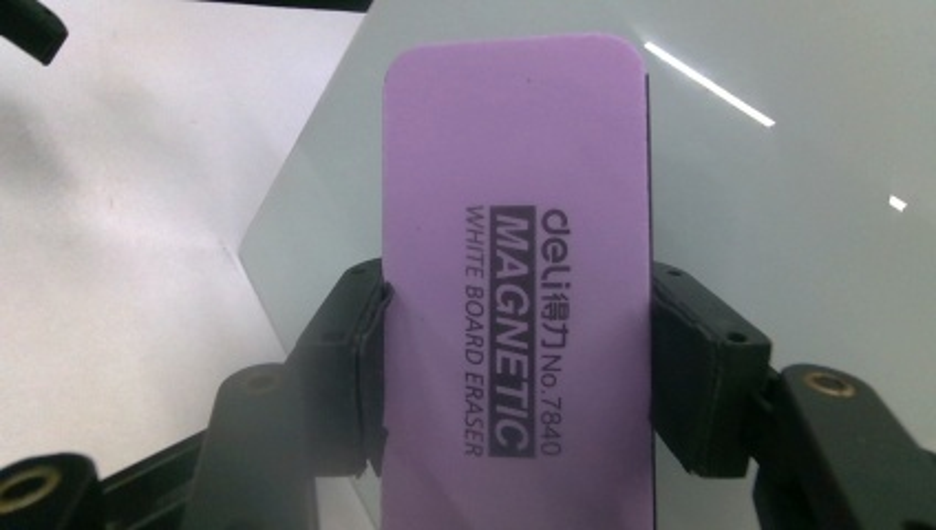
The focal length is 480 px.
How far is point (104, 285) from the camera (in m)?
0.210
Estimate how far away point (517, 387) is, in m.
0.080
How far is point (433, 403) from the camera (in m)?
0.084
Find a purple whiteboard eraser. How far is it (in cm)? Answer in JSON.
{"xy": [517, 453], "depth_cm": 8.0}
